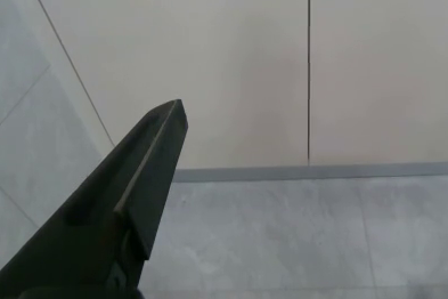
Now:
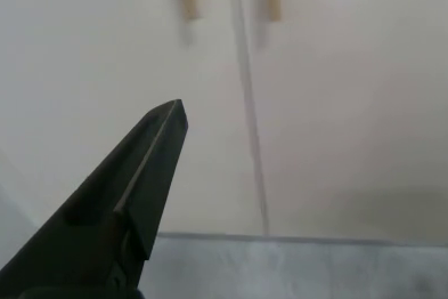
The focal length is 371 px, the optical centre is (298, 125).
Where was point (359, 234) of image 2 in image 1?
[383, 158]
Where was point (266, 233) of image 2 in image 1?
[306, 162]
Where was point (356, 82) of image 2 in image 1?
[390, 12]
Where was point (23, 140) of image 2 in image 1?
[120, 77]
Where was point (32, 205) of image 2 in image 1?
[112, 143]
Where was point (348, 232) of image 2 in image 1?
[374, 156]
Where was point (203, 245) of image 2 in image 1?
[246, 185]
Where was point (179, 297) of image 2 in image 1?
[231, 225]
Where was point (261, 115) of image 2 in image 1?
[316, 44]
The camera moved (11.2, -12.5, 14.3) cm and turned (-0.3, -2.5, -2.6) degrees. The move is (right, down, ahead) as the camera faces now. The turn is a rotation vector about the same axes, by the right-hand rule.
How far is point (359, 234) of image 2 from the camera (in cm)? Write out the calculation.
Same point in image 1: (383, 158)
Lens distortion: small
Without the rotation = (383, 158) rotated by (0.3, 2.5, 2.6) degrees = (399, 161)
Disparity in y = 161 - 234 = -73 px
Pixels from centre = 161 - 125 = 36 px
Depth = (focal length · move down - pixels from centre · move ahead) / disparity = (371 · (-12.5) - 36 · 14.3) / (-73) = (-4637.5 - 514.8) / (-73) = -5152.3 / (-73) = 70.6 cm
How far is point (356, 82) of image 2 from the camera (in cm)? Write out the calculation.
Same point in image 1: (390, 12)
Lens distortion: small
Without the rotation = (390, 12) rotated by (0.3, 2.5, 2.6) degrees = (413, 13)
Disparity in y = 13 - 82 = -69 px
Pixels from centre = 13 - 125 = -112 px
Depth = (focal length · move down - pixels from centre · move ahead) / disparity = (371 · (-12.5) - (-112) · 14.3) / (-69) = (-4637.5 - (-1601.6)) / (-69) = -3035.9 / (-69) = 44.0 cm
